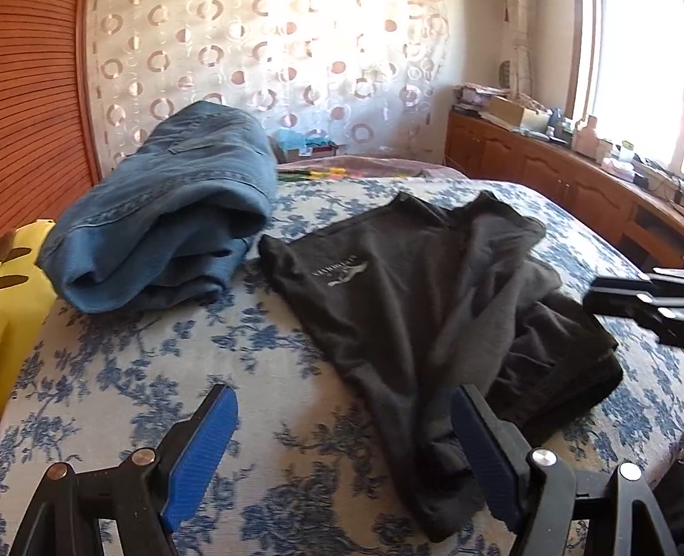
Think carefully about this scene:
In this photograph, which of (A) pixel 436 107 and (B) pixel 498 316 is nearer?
(B) pixel 498 316

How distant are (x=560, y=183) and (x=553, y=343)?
1593mm

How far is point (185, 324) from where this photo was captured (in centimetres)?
22.0

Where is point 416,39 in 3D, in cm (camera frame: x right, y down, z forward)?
(48.1, -158.8, 175.8)

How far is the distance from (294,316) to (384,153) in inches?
84.64

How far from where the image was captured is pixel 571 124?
4.845 feet

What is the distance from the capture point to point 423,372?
7.01 inches

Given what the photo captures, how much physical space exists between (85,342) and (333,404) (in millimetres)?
195

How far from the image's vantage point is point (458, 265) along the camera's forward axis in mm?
281

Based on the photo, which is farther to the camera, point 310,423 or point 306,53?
point 306,53

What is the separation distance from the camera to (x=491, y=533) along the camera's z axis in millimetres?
111

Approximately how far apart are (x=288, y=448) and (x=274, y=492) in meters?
0.025

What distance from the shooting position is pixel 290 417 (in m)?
0.166

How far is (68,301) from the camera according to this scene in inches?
5.93

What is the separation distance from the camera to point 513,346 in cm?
18.7

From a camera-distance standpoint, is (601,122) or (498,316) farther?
(601,122)

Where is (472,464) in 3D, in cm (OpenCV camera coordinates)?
(3.9, 5.5, 8.3)

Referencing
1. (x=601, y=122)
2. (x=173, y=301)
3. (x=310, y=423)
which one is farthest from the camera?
(x=601, y=122)

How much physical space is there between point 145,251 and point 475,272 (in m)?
0.236

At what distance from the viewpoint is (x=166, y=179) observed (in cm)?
20.2

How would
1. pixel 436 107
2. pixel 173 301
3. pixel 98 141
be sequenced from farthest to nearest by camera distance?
pixel 436 107
pixel 98 141
pixel 173 301

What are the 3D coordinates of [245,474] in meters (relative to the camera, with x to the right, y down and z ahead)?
(-0.047, 0.094, 0.137)

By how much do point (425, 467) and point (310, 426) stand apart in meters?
0.064
